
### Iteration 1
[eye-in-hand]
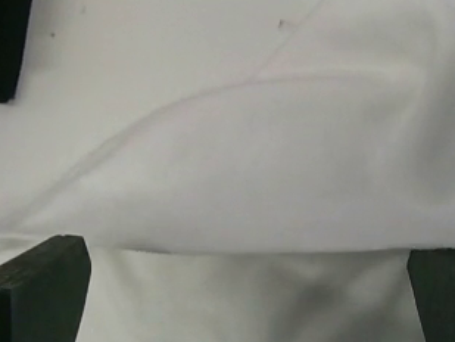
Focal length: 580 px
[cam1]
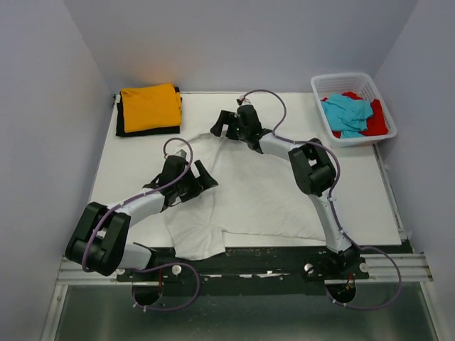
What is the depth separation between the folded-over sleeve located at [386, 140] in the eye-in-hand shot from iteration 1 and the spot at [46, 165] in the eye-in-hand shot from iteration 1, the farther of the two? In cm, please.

10.0 cm.


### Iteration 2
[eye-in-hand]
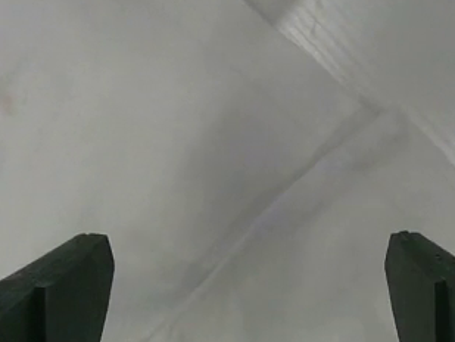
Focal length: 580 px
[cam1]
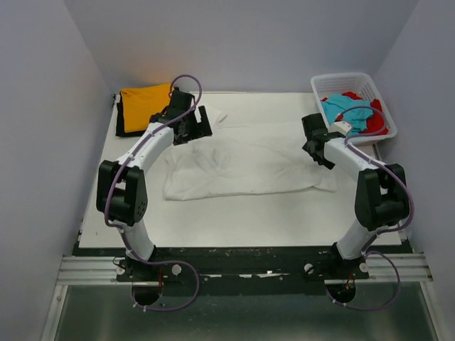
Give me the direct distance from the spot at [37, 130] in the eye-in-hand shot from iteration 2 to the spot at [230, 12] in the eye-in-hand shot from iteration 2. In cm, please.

8.2 cm.

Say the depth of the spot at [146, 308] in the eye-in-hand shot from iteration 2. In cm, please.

21.8 cm.

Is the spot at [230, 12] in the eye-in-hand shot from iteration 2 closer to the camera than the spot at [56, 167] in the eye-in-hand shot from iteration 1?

Yes.

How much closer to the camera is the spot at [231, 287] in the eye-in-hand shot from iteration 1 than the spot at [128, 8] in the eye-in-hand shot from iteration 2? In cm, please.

3.0 cm.

